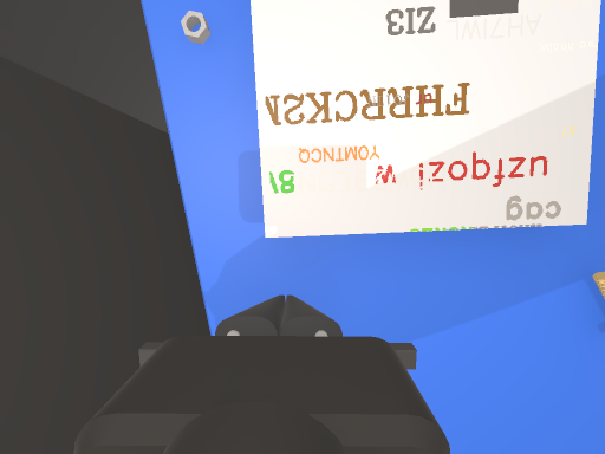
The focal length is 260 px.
Input: What's the 3D distance the nut at <190, 23> to pixel <525, 428>? Tell me briefly.
Output: About 0.323 meters.
Input: Estimate the distance between the camera and the nut at <190, 23>. Tell me briefly.
Output: I'd estimate 0.149 meters.
Input: distance camera pixel <154, 189>
Tell me briefly.
Output: I'd say 0.751 meters.
Input: what is distance of pixel <20, 341> to the camera
Tell me briefly.
Output: 0.373 meters.
Input: Which is the more faraway one, pixel <525, 428> or pixel <132, 70>? Tell me briefly.
Output: My answer is pixel <132, 70>.
Input: how far is it pixel <20, 341> to pixel <187, 23>
Tell me briefly.
Output: Around 0.490 meters, point to point.
Input: How far back from the lens is pixel <17, 176>? Tell me briefly.
Output: About 0.403 meters.
Input: Estimate the distance between the camera and pixel <468, 453>. Tell me briefly.
Output: Roughly 0.174 meters.
